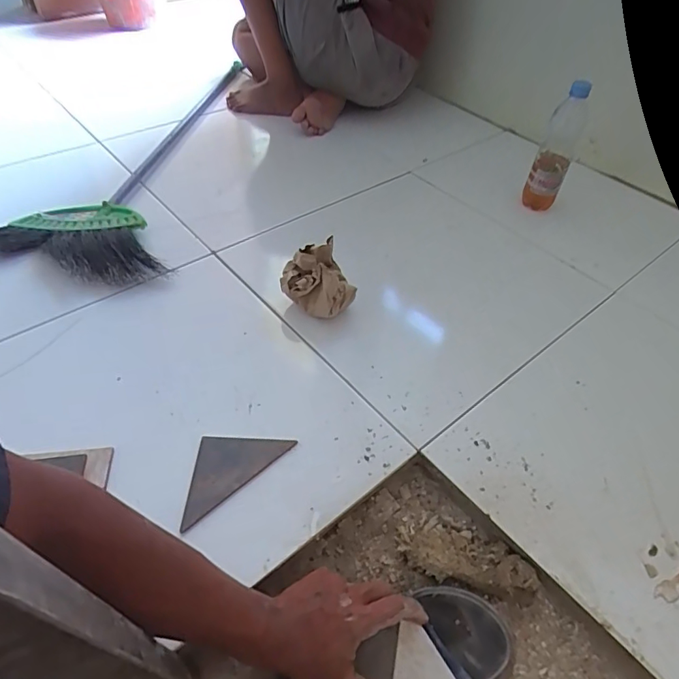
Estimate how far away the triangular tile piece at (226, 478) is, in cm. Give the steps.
Edges: (179, 532), (295, 440)
Physical span ≈ 17.6 cm
Span in the image = √((295 - 179)² + (532 - 440)²) = 148 px
Focal length ≈ 480 px
Depth = focal length · physical span / span in the image = 480 · 17.6 / 148 = 57.1 cm
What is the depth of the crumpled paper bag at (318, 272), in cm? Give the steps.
Edges: (300, 248), (332, 318)
Physical span ≈ 12.0 cm
Span in the image = √((332 - 300)² + (318 - 248)²) = 77 px
Depth = focal length · physical span / span in the image = 480 · 12.0 / 77 = 74.8 cm
